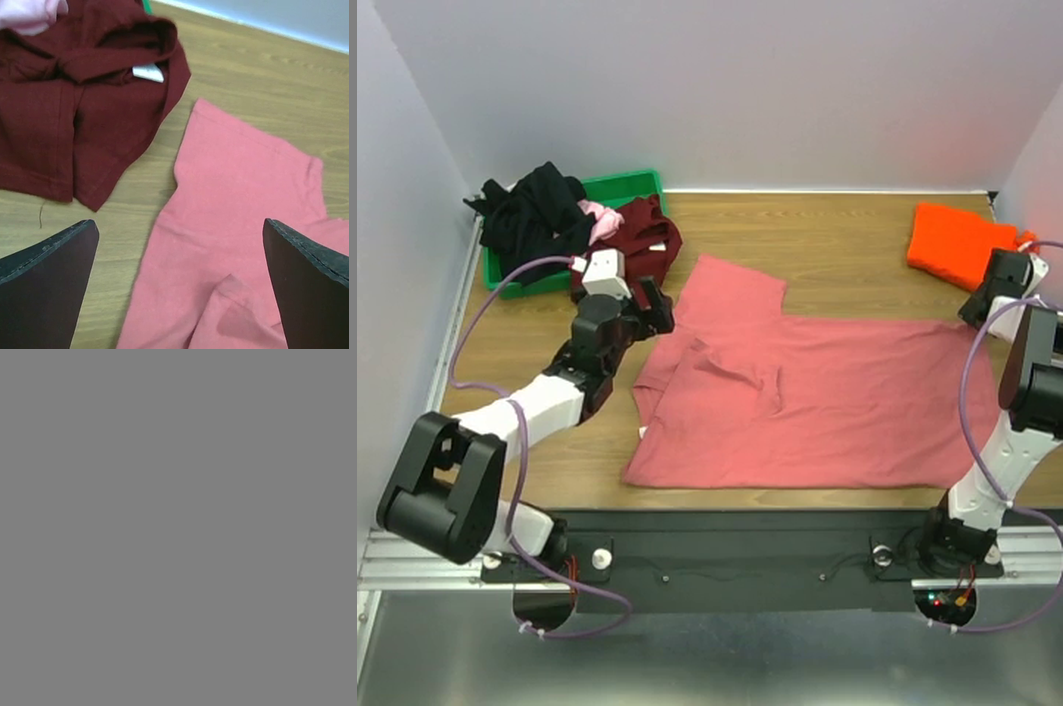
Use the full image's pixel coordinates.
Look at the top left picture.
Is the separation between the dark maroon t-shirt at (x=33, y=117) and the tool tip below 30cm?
Yes
